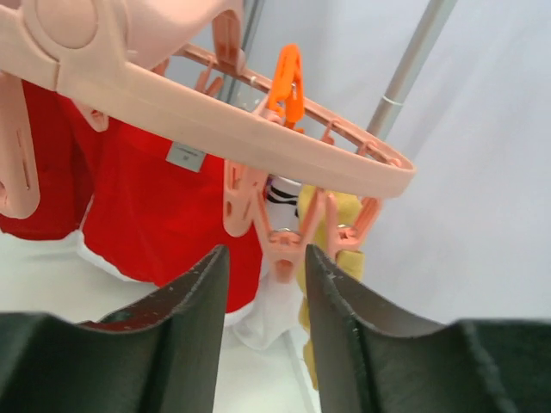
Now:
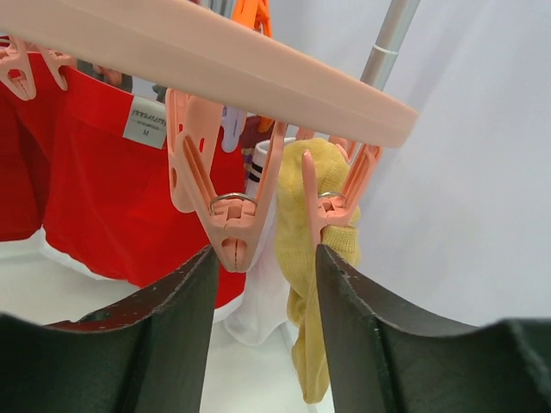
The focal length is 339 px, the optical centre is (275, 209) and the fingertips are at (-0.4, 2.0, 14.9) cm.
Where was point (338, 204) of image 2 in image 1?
[351, 233]
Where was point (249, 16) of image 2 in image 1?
[289, 80]
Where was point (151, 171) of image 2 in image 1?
[187, 190]
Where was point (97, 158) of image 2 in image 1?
[141, 177]
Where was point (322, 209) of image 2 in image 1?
[338, 237]
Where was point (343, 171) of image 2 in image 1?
[355, 207]
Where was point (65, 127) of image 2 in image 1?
[116, 149]
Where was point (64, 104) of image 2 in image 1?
[117, 130]
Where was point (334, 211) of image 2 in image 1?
[347, 239]
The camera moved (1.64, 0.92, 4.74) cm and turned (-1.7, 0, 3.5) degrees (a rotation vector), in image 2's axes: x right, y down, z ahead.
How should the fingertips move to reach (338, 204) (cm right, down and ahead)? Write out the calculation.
In image 1: (351, 233)
Lens distortion: small, but the point shifts too little to triangulate reliably
Estimated depth ≈ 16.3 cm
Right of the camera = (x - centre x) * depth / focal length = (338 - 275) * 16.3 / 339 = 3.0 cm
Down from the camera = (y - centre y) * depth / focal length = (204 - 209) * 16.3 / 339 = -0.2 cm
Offset = (right, down, depth) - fingertips = (3.0, -0.2, 16.3) - (-0.4, 2.0, 14.9) = (3.4, -2.2, 1.4) cm
Is that point where the fingertips would close? no
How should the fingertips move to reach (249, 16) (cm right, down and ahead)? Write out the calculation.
In image 1: (289, 80)
Lens distortion: small
Corrected for the turn = (289, 80) rotated by (1.7, 0, -3.5) degrees = (281, 68)
Disparity in y = 68 - 16 = 52 px
Pixels from centre = 68 - 209 = -141 px
Depth = (focal length * move down - pixels from centre * move ahead) / disparity = (339 * 0.92 - (-141) * 4.74) / 52 = (311.88 - (-668.34)) / 52 = 980.22 / 52 = 18.9 cm
Right of the camera = (x - centre x) * depth / focal length = (249 - 275) * 18.9 / 339 = -1.4 cm
Down from the camera = (y - centre y) * depth / focal length = (16 - 209) * 18.9 / 339 = -10.8 cm
Offset = (right, down, depth) - fingertips = (-1.4, -10.8, 18.9) - (-0.4, 2.0, 14.9) = (-1.0, -12.8, 4.0) cm
Is that point where the fingertips would close? no
